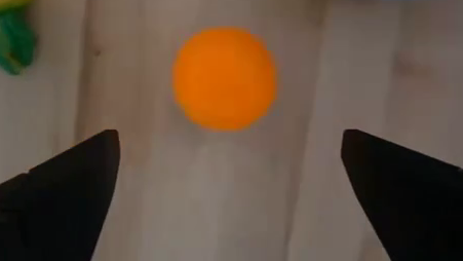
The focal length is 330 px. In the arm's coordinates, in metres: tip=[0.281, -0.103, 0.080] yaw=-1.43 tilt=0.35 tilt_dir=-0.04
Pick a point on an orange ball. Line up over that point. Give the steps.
Orange ball: pixel (224, 77)
Going straight down, the gripper lands at: (218, 130)
Error right in the picture ≈ 0.003 m
Error up in the picture ≈ 0.025 m
Picture right, in the arm's axes = (cos(yaw), sin(yaw)) = (cos(-1.43), sin(-1.43)) = (0.140, -0.990)
Picture up, in the arm's axes = (-sin(yaw), cos(yaw)) = (0.990, 0.140)
Move = error right × picture right + error up × picture up = 0.003 × (0.140, -0.990) + 0.025 × (0.990, 0.140) = (0.025, 0.001) m
New position = tip + move = (0.281, -0.103) + (0.025, 0.001) = (0.306, -0.102) m
Distance to move = √(0.025² + 0.001²) = 0.025 m
Lined up before moving (within 0.02 m)? 0.025 ≥ 0.02, so no
